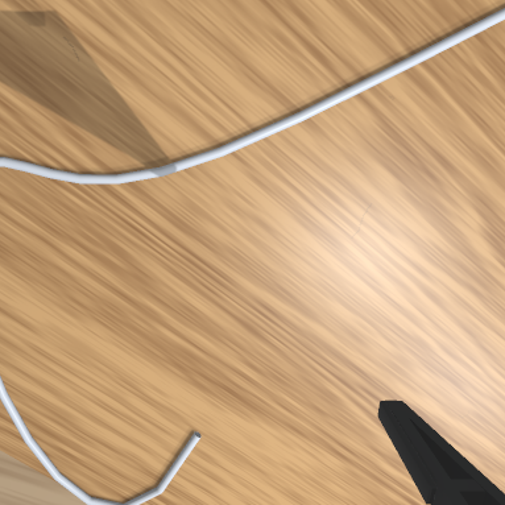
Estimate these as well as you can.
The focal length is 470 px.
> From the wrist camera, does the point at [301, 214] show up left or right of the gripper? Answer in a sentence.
To reach the point at [301, 214], the hand has to go right.
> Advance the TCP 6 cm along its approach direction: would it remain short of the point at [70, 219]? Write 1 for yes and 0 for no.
1
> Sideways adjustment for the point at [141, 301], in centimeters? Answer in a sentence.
The lateral offset of the point at [141, 301] from the gripper fingertips is 1.5 cm left.
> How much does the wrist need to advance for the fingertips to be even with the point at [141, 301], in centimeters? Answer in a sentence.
Measured along the approach axis, the fingertips are short of the point at [141, 301] by 10.6 cm.
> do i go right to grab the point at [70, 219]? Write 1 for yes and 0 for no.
0
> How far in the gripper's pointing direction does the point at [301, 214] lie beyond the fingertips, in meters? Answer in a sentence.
The forward offset of the point at [301, 214] from the gripper's fingertips along the tool axis is 0.108 m.
